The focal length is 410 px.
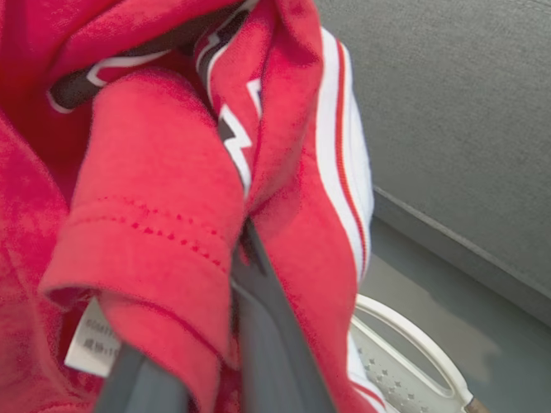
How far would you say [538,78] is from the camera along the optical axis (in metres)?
0.314

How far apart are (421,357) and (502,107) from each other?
0.207m

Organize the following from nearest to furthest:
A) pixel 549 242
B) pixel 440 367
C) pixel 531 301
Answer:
pixel 440 367 < pixel 549 242 < pixel 531 301

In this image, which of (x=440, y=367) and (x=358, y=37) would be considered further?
(x=358, y=37)

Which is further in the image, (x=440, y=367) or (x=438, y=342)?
(x=438, y=342)

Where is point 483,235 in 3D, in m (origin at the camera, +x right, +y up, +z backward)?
(0.193, -0.027, -0.414)

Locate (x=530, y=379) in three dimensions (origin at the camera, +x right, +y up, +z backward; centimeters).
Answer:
(26.7, -18.3, -47.3)

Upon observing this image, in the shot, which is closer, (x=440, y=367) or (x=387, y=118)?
(x=440, y=367)

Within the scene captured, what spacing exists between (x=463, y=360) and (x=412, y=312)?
0.222ft

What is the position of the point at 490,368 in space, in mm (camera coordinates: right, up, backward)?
(228, -174, -475)

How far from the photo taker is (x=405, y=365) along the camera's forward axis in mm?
336

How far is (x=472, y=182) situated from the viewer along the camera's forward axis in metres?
0.385

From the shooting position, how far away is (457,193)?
403 mm

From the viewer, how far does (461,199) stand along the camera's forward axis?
40.3cm

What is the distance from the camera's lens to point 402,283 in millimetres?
528

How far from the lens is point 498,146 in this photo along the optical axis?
35.1 centimetres

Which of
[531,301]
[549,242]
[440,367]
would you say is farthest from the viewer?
[531,301]

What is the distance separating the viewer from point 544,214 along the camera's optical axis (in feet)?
1.182

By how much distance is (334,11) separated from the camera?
381mm

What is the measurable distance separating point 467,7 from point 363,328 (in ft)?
0.868

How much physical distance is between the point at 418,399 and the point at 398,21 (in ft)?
1.011

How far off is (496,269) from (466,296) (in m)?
0.095
